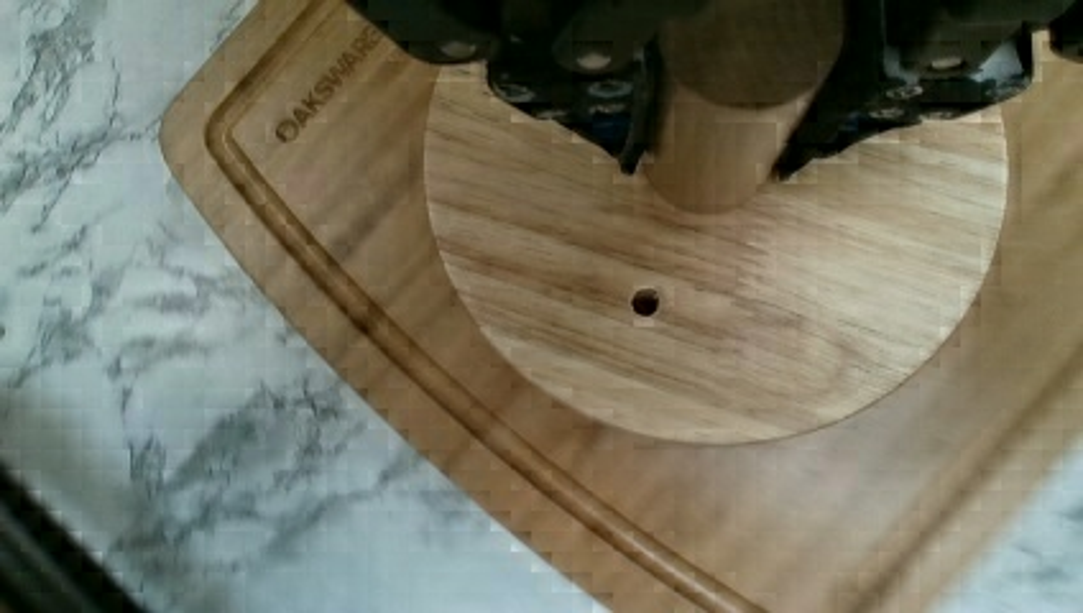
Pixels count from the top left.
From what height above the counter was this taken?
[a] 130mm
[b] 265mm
b
